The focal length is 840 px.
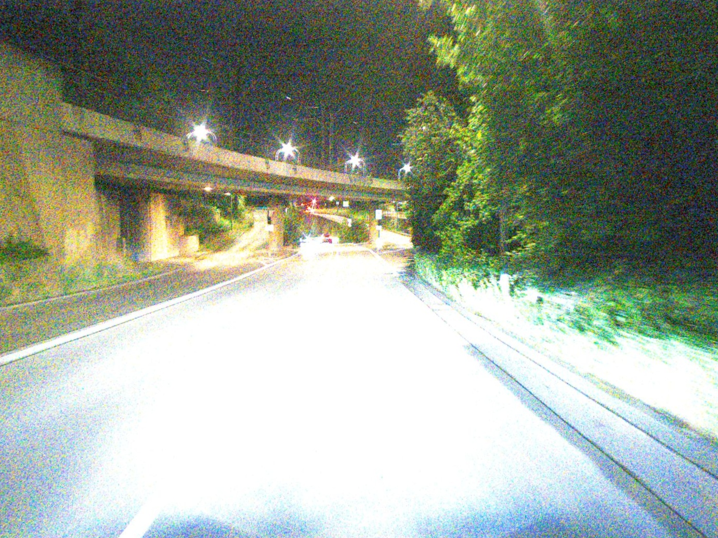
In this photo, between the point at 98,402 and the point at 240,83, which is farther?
the point at 240,83

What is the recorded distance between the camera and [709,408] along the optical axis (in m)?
6.29

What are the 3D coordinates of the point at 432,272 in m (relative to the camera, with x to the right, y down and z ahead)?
(2.67, 0.14, 30.52)

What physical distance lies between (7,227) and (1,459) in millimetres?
20915

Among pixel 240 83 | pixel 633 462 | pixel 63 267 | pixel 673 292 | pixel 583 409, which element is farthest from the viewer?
pixel 240 83

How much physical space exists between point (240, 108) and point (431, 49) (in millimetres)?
57389

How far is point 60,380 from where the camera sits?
966 cm

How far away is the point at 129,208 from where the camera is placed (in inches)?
2161

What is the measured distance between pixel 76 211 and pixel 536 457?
28.5 m

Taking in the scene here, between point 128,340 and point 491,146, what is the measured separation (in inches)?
254

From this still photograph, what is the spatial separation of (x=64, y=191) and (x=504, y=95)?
21060 millimetres

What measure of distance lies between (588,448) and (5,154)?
22.9 metres

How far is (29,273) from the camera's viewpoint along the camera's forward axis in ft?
78.1

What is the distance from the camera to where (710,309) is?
10.4 m

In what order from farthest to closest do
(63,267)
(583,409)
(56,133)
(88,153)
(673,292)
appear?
(88,153)
(56,133)
(63,267)
(673,292)
(583,409)

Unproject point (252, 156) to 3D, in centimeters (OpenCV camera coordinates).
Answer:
(-737, -750, 5826)

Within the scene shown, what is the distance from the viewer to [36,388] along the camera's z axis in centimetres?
911

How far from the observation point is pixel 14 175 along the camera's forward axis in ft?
84.3

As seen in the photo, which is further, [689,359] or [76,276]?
[76,276]

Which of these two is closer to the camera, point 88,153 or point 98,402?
point 98,402

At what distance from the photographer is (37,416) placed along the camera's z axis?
7.65 metres

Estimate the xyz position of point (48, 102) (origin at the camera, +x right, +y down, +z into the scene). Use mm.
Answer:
(-10342, -5323, 28046)

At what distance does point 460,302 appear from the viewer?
2038cm
